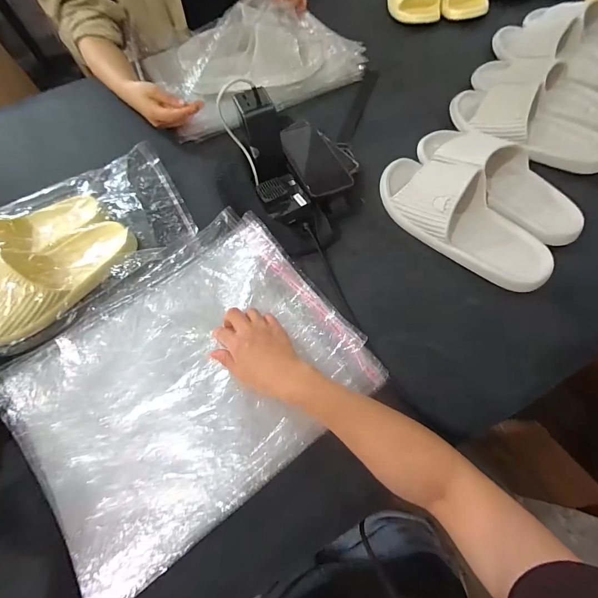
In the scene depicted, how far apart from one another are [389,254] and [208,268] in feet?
0.892

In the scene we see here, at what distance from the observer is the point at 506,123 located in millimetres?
513

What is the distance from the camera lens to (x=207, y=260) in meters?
0.489

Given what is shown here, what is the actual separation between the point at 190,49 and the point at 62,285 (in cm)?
59.2

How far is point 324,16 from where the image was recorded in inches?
36.02

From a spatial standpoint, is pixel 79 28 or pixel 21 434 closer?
pixel 21 434

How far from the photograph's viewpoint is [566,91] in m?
0.572

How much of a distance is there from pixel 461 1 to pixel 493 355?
826 millimetres

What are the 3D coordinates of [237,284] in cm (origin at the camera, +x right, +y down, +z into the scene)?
(-8.8, -1.9, 47.5)

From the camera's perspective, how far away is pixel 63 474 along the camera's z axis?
0.383 metres

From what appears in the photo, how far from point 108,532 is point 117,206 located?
0.463 m

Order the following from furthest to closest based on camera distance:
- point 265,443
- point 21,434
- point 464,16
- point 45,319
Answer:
point 464,16
point 45,319
point 21,434
point 265,443

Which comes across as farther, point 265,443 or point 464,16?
point 464,16

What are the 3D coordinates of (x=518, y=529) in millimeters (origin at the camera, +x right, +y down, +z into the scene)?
(181, 190, 244)

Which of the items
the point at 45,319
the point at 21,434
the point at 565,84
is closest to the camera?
the point at 21,434

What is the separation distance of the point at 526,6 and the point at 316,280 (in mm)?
871

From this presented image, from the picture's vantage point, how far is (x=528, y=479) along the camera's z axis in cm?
73.8

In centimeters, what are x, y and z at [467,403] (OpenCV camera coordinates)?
(21.3, 13.3, 38.6)

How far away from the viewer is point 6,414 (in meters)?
0.421

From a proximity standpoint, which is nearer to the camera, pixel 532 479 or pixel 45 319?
pixel 45 319

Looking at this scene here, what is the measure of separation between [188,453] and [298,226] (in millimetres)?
351

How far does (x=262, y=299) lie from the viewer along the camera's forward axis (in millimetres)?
463

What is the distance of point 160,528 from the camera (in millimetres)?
342
